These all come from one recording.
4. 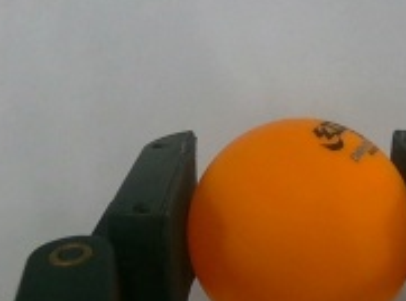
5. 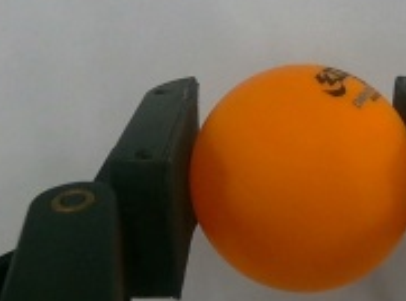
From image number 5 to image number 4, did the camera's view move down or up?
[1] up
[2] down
1
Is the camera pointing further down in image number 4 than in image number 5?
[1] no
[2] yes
1
